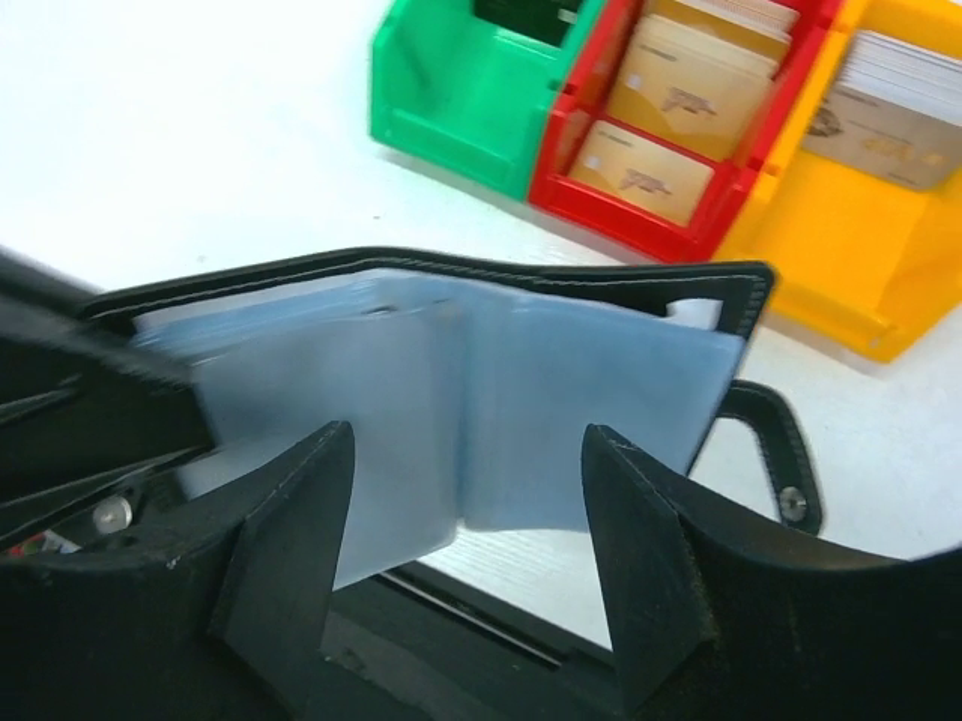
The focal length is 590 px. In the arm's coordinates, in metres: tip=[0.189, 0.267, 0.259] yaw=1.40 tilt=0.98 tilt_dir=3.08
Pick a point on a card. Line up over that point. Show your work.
Card: pixel (633, 168)
Spot straight below the gripper: (467, 432)
Error right in the image ≈ 0.069 m
Error up in the image ≈ 0.174 m
Image right, in the arm's axes = (cos(yaw), sin(yaw)) = (cos(1.40), sin(1.40)) = (0.170, 0.985)
Image up, in the arm's axes = (-sin(yaw), cos(yaw)) = (-0.985, 0.170)
Move = error right * image right + error up * image up = 0.069 * (0.170, 0.985) + 0.174 * (-0.985, 0.170) = (-0.160, 0.098) m
Goal = tip + move = (0.189, 0.267) + (-0.160, 0.098) = (0.029, 0.365) m
Length of the move = sqrt((-0.160)^2 + 0.098^2) = 0.188 m
Lined up already (within 0.02 m)? 0.188 >= 0.02, so no
